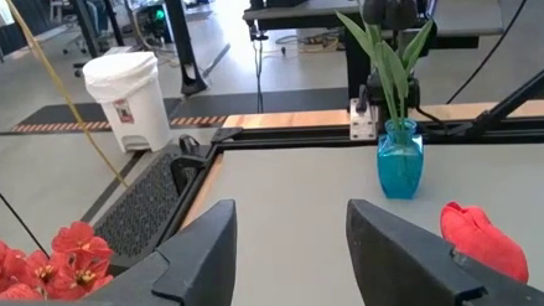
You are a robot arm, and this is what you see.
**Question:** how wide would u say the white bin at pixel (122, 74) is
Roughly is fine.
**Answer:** 0.4 metres.

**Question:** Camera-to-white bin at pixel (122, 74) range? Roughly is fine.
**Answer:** 2.3 metres.

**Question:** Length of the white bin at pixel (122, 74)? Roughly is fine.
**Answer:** 0.6 metres.

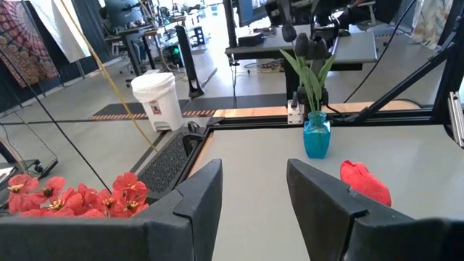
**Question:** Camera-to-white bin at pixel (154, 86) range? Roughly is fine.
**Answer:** 2.3 metres.

